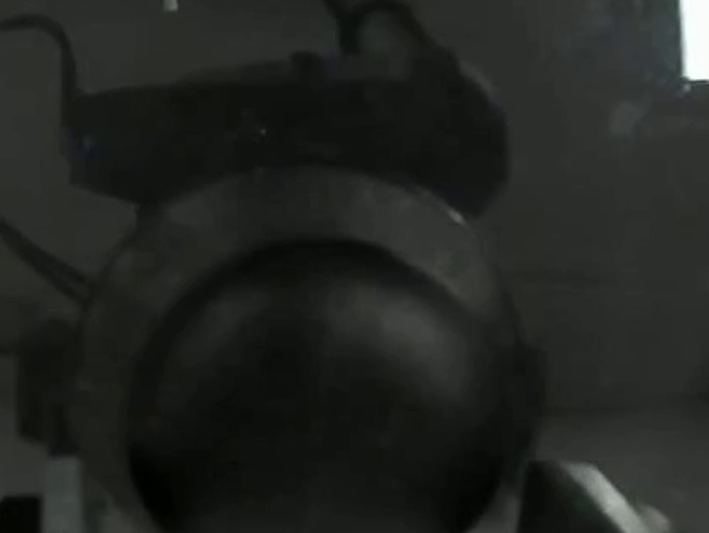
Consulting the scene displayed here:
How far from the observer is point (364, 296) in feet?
0.535

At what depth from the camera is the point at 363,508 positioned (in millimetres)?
163

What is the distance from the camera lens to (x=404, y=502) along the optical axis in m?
0.164

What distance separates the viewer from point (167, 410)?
0.161 m

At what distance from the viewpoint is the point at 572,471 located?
16.5 cm

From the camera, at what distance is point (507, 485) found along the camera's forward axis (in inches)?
6.84

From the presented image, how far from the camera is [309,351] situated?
161mm

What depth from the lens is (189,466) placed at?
0.160 m
